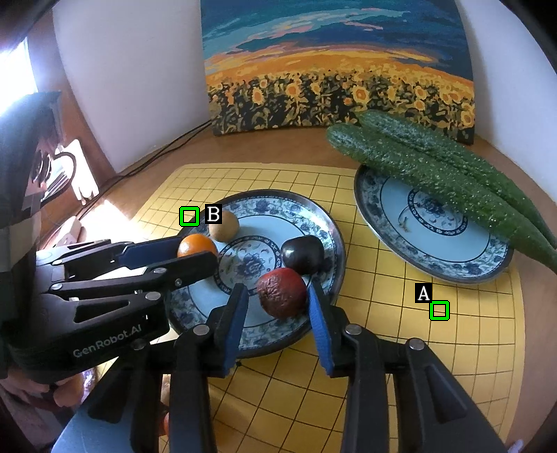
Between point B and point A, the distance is two hundred fifty-two millimetres.
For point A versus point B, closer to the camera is point A.
